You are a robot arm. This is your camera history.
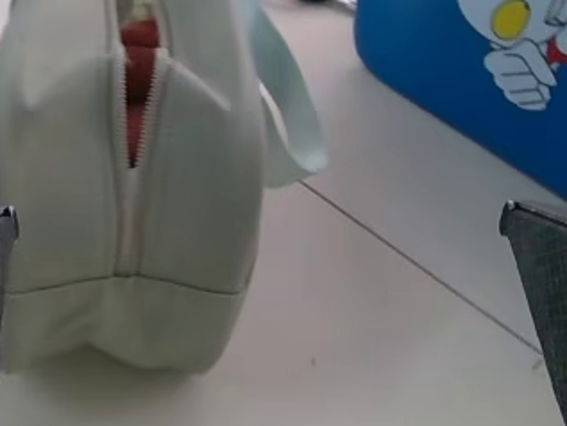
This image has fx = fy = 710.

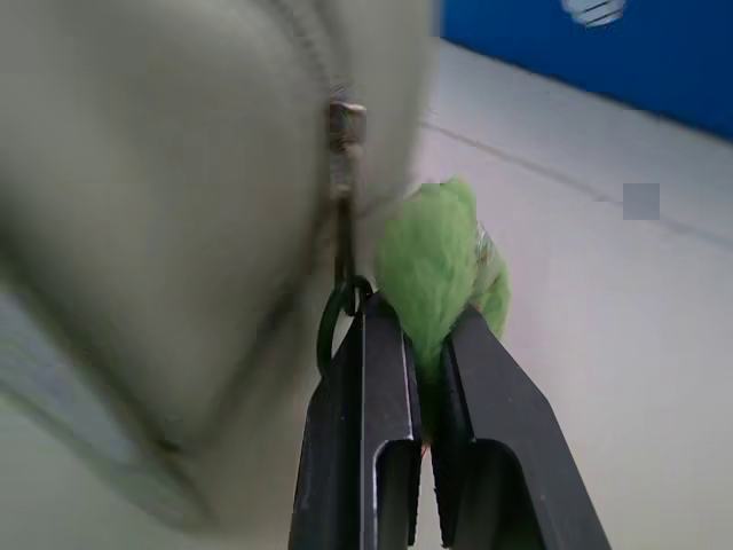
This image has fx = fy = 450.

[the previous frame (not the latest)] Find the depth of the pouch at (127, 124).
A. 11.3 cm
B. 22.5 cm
B
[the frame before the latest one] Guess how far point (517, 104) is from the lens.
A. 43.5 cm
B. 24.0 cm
A
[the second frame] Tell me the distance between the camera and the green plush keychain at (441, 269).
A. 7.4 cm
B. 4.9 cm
A
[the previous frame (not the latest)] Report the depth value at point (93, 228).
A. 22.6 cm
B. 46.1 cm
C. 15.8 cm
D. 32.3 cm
A
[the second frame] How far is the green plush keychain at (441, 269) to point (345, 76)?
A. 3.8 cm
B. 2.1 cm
A
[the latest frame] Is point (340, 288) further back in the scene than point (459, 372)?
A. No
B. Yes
B
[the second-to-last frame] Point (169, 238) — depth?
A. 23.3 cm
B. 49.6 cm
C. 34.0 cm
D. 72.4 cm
A
